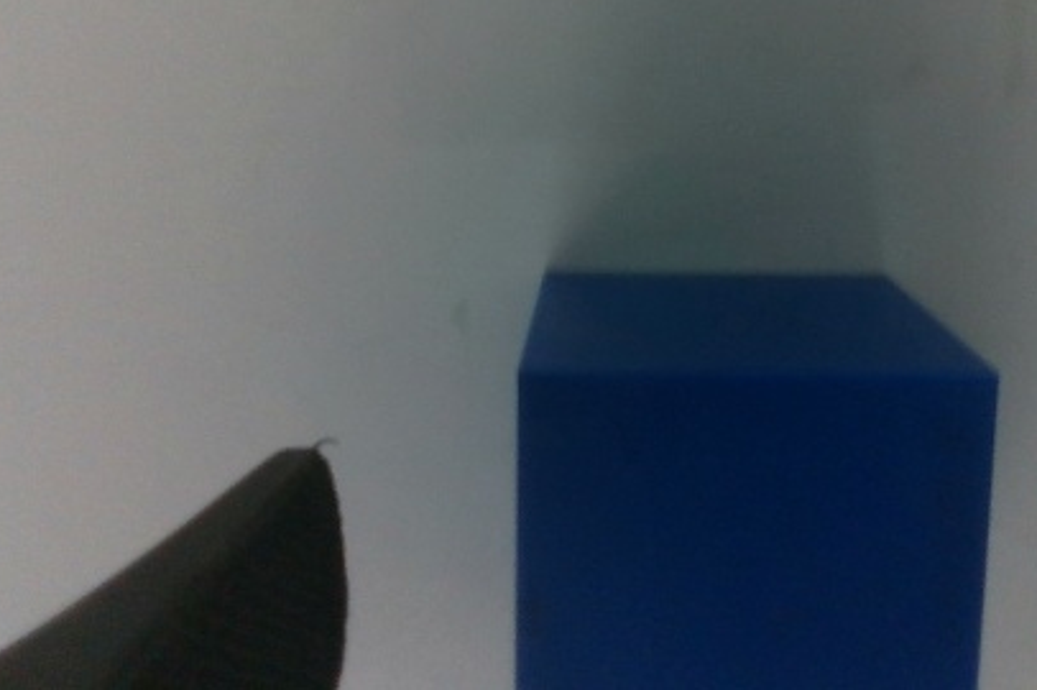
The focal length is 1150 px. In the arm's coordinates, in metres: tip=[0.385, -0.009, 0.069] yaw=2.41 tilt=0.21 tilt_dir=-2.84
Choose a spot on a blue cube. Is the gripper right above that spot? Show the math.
Blue cube: pixel (749, 499)
Going straight down, the gripper lands at: (686, 517)
Gap right in the picture ~ 0.006 m
Gap up in the picture ~ 0.002 m
Picture right, in the arm's axes = (cos(yaw), sin(yaw)) = (cos(2.41), sin(2.41)) = (-0.744, 0.668)
Picture up, in the arm's axes = (-sin(yaw), cos(yaw)) = (-0.668, -0.744)
Move = gap right * picture right + gap up * picture up = 0.006 * (-0.744, 0.668) + 0.002 * (-0.668, -0.744) = (-0.006, 0.003) m
Goal = tip + move = (0.385, -0.009) + (-0.006, 0.003) = (0.379, -0.006) m
Distance to move = sqrt((-0.006)**2 + 0.003**2) = 0.007 m
Lined up (within 0.02 m)? 0.007 < 0.02, so yes
